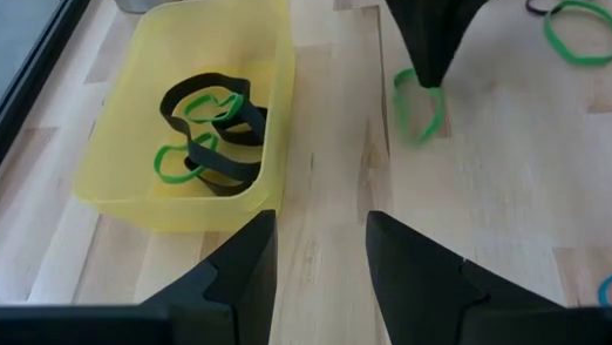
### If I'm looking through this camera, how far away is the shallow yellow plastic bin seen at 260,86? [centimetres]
~33.0 centimetres

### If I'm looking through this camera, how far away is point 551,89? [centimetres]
~27.5 centimetres

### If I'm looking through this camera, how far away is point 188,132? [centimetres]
~28.6 centimetres

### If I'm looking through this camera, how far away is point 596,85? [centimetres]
~27.1 centimetres

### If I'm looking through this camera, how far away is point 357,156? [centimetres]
~27.9 centimetres

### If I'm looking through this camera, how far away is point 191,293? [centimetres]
~6.1 centimetres

